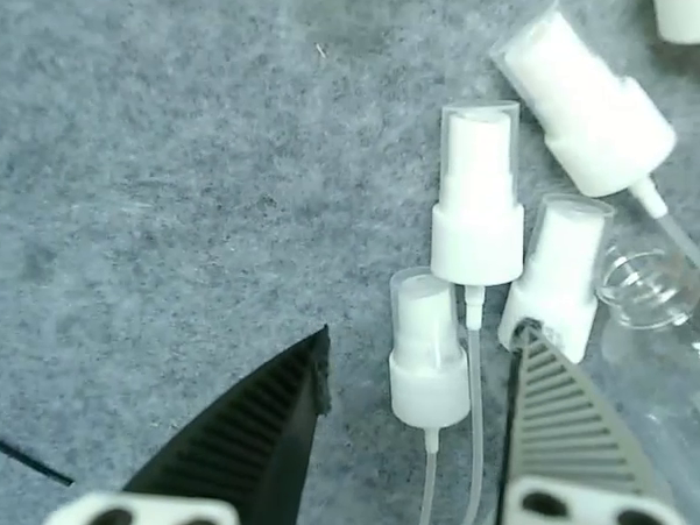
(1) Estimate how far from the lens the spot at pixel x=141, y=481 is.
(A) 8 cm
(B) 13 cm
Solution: (A)
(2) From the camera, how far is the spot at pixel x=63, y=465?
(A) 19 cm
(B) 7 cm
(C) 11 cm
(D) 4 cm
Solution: (A)
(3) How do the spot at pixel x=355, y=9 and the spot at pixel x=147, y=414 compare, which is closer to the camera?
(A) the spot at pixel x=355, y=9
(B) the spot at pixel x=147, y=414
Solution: (A)
